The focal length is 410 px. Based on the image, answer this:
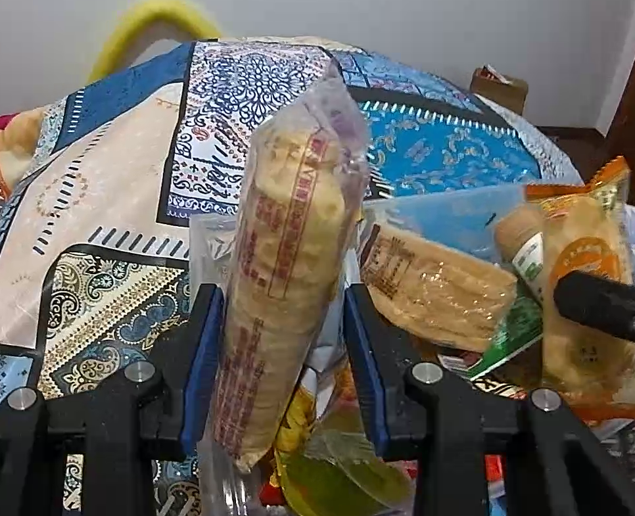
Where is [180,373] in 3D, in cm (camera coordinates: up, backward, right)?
(-2.5, -8.1, -2.8)

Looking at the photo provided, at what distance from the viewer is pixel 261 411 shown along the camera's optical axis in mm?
113

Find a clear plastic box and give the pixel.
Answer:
[233,511]

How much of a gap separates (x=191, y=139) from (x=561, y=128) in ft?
6.574

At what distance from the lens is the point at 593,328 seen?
0.125 meters

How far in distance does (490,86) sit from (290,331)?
126.4 cm

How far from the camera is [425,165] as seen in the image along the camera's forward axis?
37.2cm

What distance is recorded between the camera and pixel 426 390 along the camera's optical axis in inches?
3.00

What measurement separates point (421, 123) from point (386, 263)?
0.271 m

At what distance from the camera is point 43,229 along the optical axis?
26.9 centimetres

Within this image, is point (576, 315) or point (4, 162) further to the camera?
point (4, 162)

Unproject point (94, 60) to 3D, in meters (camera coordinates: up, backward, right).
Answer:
(0.589, -0.998, -0.686)

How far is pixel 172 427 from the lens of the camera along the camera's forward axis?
0.067 m

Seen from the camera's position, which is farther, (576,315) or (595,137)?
(595,137)

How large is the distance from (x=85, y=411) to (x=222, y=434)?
0.196ft

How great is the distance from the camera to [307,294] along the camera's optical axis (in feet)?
0.280

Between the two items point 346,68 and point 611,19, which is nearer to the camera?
point 346,68

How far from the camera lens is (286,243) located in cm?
7.8
